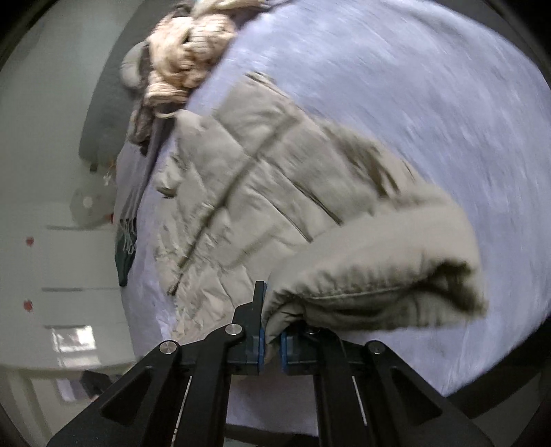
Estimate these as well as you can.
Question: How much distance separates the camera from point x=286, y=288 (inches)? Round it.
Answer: 3

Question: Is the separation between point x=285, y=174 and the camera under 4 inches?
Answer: No

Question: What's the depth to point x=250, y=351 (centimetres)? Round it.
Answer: 7

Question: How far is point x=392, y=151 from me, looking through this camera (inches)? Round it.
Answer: 7

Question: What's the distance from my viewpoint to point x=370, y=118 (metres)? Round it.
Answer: 0.20

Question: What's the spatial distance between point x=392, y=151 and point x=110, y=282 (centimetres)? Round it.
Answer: 242

